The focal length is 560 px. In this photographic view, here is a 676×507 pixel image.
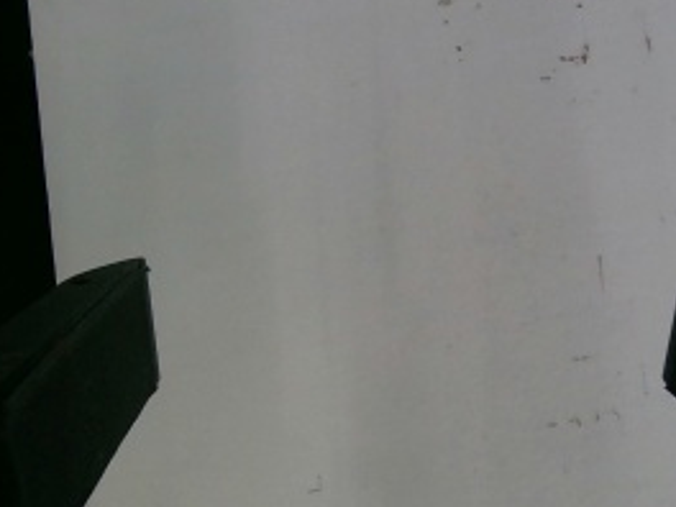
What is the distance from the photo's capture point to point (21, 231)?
0.37m

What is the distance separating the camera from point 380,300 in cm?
24.2

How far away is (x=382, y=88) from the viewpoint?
0.24 metres

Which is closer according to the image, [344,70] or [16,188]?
[344,70]

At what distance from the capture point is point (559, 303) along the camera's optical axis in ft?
0.79

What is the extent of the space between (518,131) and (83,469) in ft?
0.72

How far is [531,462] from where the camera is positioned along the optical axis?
240 millimetres

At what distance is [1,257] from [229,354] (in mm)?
212

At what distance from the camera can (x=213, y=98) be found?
0.25 m

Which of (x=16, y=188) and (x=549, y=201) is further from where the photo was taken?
(x=16, y=188)

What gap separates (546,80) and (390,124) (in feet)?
0.24

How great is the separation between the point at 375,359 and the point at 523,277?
2.93 inches

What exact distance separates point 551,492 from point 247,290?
0.522 ft

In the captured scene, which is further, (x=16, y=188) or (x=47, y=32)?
(x=16, y=188)

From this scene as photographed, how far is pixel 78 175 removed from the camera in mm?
245

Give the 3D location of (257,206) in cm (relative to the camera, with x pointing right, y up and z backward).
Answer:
(-3.5, 2.1, -24.4)

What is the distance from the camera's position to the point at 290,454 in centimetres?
24.1

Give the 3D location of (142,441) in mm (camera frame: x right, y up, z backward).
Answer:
(-83, -80, -241)

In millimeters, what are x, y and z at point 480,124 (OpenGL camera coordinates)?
(63, 57, -244)

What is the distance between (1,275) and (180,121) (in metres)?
0.20

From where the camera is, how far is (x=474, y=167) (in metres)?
0.24
